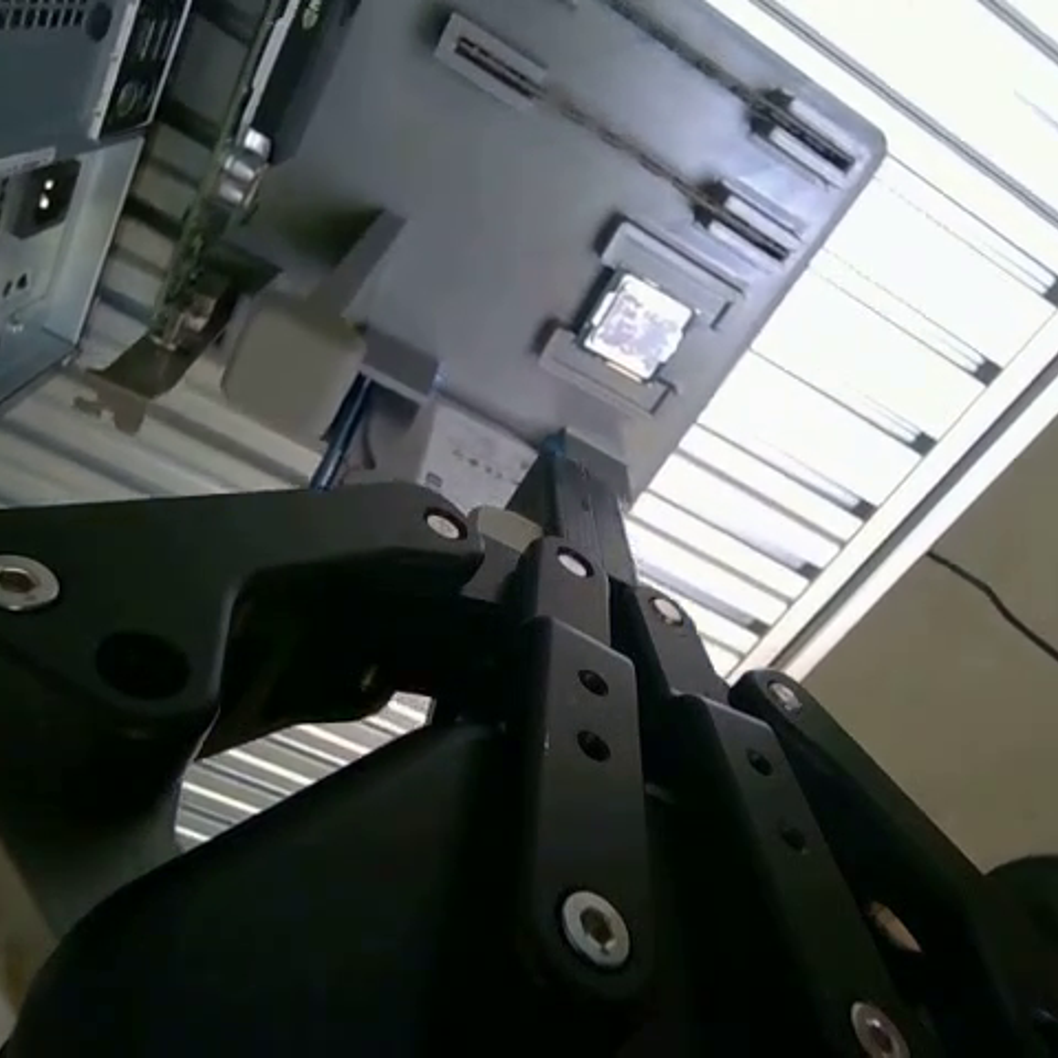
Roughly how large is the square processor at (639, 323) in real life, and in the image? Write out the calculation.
True size ~ 3.5 cm
Opposite edges: (613, 366), (661, 289)
Apparent size = sqrt((661 - 613)**2 + (366 - 289)**2) = 91 px
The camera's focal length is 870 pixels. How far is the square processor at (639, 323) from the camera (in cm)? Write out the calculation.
Distance = focal length * true size / apparent size = 870 * 3.5 / 91 = 33.5 cm
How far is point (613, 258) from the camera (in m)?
0.328
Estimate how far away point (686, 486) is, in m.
0.397
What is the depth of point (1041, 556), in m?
1.284
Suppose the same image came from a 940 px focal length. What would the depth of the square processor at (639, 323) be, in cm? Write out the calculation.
Distance = focal length * true size / apparent size = 940 * 3.5 / 91 = 36.2 cm
